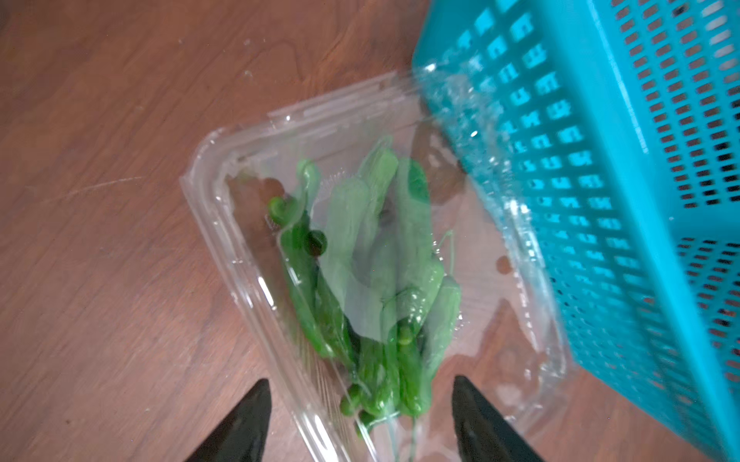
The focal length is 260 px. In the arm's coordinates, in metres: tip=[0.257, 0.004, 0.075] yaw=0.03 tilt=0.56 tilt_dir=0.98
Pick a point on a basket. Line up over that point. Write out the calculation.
Basket: pixel (600, 200)
Going straight down, the gripper lands at: (329, 322)
Gap right in the image: about 0.102 m
Gap up in the image: about 0.063 m
Image right, in the arm's axes = (cos(yaw), sin(yaw)) = (cos(0.03), sin(0.03)) = (1.000, 0.030)
Image up, in the arm's axes = (-sin(yaw), cos(yaw)) = (-0.030, 1.000)
Move = gap right * image right + gap up * image up = 0.102 * (1.000, 0.030) + 0.063 * (-0.030, 1.000) = (0.100, 0.066) m
Goal = tip + move = (0.257, 0.004) + (0.100, 0.066) = (0.357, 0.070) m
Length of the move = sqrt(0.100^2 + 0.066^2) = 0.120 m
Lined up already (within 0.02 m)? 0.120 >= 0.02, so no
